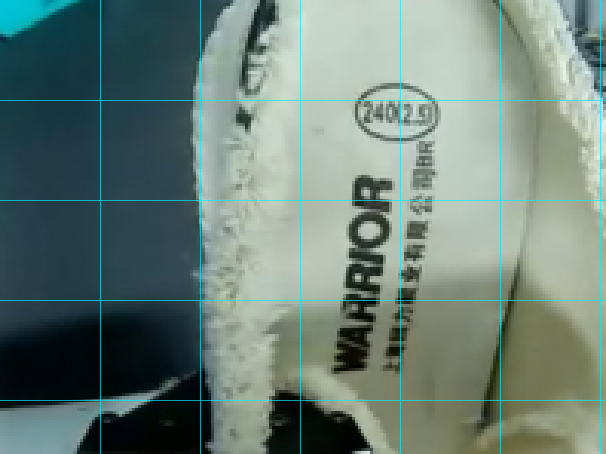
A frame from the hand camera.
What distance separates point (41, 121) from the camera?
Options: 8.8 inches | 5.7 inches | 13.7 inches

13.7 inches

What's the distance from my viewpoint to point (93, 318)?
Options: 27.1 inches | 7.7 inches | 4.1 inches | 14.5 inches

14.5 inches

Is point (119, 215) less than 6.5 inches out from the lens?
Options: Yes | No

No

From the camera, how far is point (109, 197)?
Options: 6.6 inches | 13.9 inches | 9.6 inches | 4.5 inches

13.9 inches

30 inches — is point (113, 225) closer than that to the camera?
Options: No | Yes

Yes

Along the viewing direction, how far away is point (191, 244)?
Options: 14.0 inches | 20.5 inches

14.0 inches

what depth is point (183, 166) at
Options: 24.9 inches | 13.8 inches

13.8 inches

